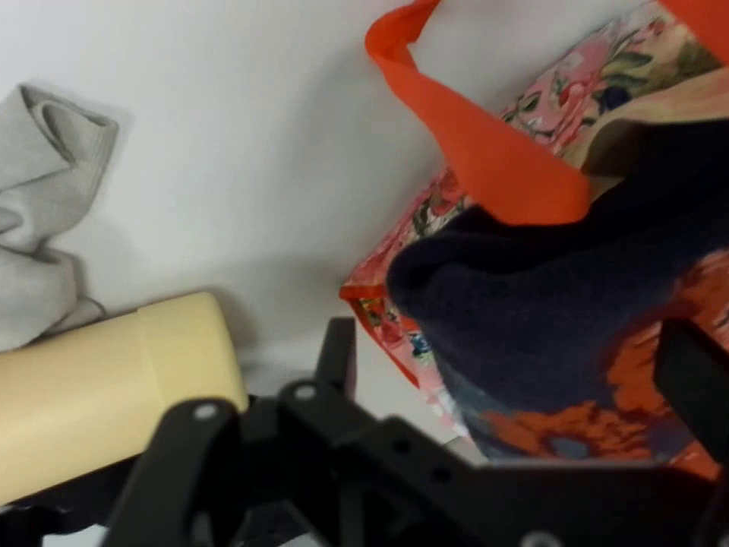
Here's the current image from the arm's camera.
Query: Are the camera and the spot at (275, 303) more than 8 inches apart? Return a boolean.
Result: True
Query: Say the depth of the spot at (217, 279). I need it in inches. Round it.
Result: That's 16 inches.
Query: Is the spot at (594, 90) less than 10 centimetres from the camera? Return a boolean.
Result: False
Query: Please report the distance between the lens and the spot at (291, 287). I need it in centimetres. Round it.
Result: Maybe 43 centimetres.
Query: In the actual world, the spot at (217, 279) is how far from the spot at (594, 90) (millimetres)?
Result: ~279 millimetres
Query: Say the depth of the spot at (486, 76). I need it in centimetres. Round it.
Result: The spot at (486, 76) sits about 35 centimetres away.
